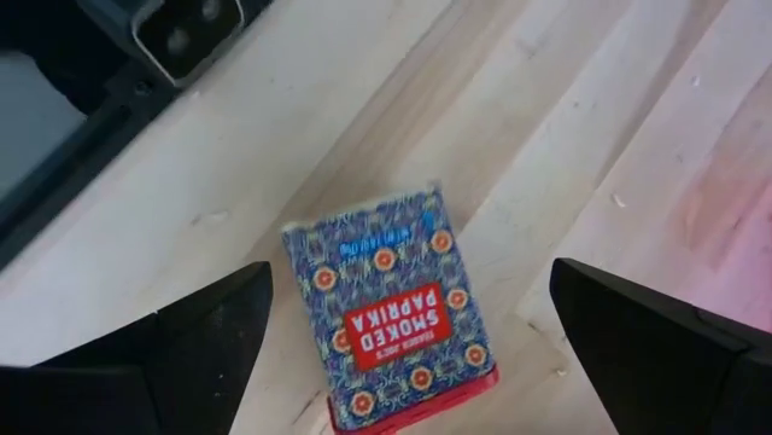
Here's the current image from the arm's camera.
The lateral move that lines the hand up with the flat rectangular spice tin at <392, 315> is 0.009 m to the left.
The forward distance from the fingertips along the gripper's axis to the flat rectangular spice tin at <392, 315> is 0.030 m.
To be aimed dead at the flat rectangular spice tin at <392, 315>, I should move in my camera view down.
